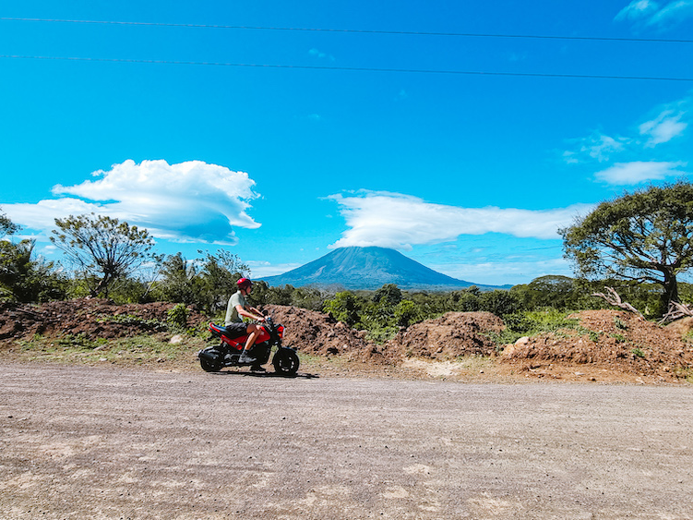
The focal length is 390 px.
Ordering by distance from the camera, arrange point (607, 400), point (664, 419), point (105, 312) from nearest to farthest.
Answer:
point (664, 419) < point (607, 400) < point (105, 312)

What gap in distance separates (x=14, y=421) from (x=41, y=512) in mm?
2730

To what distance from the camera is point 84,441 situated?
15.1ft

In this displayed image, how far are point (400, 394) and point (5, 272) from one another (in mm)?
19506

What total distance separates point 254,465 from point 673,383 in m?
8.76

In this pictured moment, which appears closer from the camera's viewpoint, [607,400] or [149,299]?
[607,400]

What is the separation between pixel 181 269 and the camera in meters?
22.5

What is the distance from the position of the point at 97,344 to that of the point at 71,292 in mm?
13434

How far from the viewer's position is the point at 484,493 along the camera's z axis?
3.32 meters

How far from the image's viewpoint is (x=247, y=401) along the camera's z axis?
6.16 meters

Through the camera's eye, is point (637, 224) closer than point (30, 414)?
No

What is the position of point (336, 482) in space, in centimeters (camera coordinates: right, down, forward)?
(-7, 203, 357)

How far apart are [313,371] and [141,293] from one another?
17.2 metres

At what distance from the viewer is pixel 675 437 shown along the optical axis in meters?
4.49

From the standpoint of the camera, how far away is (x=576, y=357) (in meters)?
9.26

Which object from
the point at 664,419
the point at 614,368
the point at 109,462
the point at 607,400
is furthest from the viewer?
the point at 614,368

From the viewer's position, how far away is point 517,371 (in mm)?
8835

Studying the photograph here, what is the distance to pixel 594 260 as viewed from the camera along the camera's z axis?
2045cm

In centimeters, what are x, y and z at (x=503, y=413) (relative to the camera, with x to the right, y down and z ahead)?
(233, 226, 552)

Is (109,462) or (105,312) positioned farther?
(105,312)

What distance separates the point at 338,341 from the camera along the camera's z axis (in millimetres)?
11200

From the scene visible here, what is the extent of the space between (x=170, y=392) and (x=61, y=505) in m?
3.54

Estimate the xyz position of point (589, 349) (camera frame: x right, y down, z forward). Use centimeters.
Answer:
(627, 232, 943)
